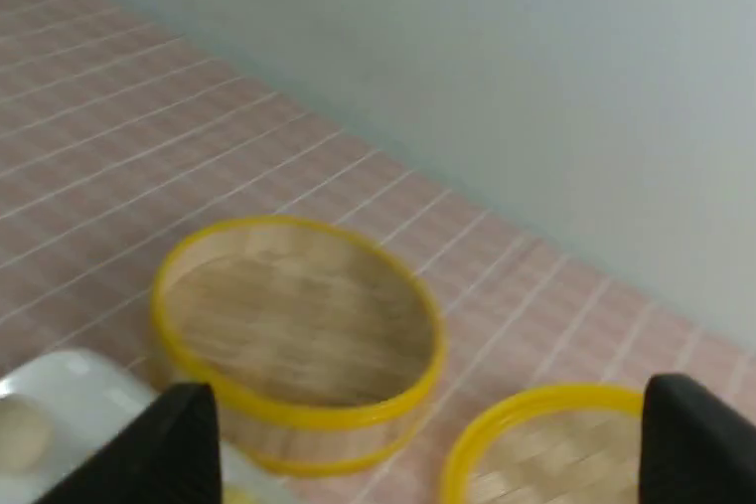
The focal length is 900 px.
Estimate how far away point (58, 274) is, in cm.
75.6
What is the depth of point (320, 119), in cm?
107.0
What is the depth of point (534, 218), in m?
0.961
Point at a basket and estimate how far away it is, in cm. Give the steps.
Pixel: (295, 317)
Edges: (177, 246), (416, 430)
Span in the image = √((416 − 177)² + (430 − 246)²) = 302 px
Physical span ≈ 23.9 cm
Depth = focal length × physical span / span in the image = 900 × 23.9 / 302 = 71.2 cm
